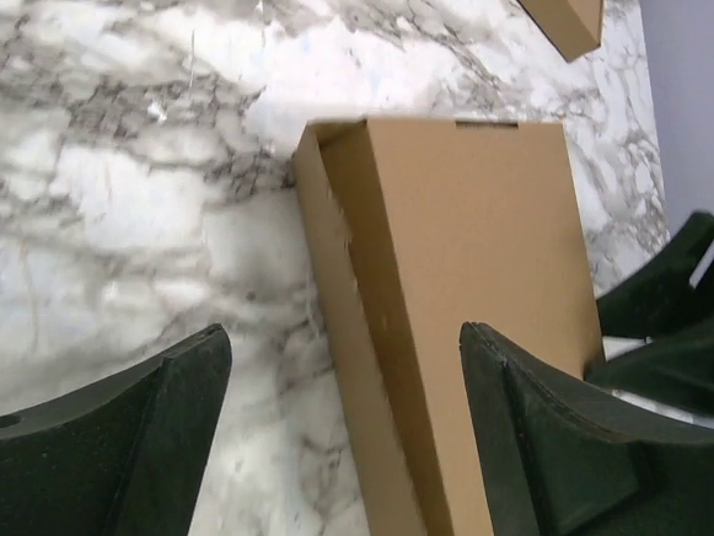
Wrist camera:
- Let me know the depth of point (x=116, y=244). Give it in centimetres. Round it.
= 19
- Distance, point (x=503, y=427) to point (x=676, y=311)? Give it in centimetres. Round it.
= 30
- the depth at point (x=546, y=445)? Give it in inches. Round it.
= 3
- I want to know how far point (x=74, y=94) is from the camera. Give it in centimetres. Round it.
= 19
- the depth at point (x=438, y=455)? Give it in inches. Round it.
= 8
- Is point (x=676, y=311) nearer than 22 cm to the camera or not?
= no
